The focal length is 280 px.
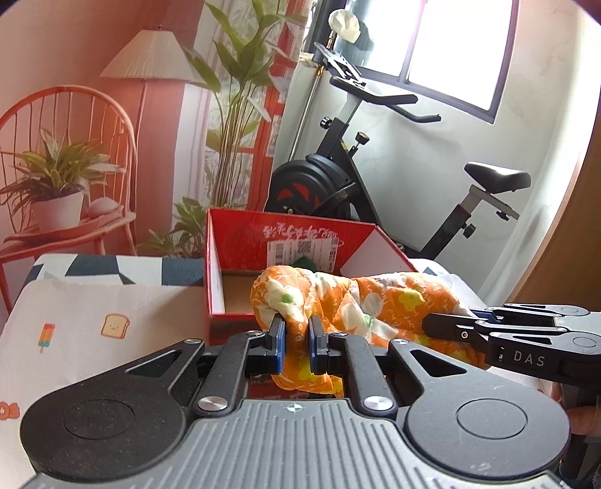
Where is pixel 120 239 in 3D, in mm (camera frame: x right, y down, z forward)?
(-486, -43, 664)

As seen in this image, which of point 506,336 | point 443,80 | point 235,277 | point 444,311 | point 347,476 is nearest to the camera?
point 347,476

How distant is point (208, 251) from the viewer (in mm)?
325

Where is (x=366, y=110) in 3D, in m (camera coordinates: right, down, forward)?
(0.350, -0.712, 1.219)

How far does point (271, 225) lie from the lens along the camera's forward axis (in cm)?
46.2

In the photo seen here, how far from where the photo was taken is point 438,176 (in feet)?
3.57

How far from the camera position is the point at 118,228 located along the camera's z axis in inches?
25.51

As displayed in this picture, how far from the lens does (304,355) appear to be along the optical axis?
14.0 centimetres

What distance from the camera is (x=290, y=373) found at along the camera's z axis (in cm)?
14.1

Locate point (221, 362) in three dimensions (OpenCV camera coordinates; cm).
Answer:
(-2.3, 3.3, 7.9)

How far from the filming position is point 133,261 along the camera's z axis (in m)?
0.47

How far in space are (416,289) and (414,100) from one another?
713mm

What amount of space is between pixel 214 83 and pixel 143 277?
1.761 feet

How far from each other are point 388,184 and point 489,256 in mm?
594

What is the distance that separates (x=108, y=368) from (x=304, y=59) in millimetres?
1481

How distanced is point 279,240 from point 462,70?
4.345 feet

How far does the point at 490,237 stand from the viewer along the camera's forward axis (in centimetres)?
101.2

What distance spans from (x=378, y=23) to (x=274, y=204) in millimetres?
1245

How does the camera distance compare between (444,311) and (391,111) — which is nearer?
(444,311)

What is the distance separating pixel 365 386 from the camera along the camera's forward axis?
2.59 inches

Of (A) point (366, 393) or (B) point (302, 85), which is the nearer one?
(A) point (366, 393)

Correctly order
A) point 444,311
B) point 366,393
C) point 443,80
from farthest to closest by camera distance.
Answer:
point 443,80, point 444,311, point 366,393
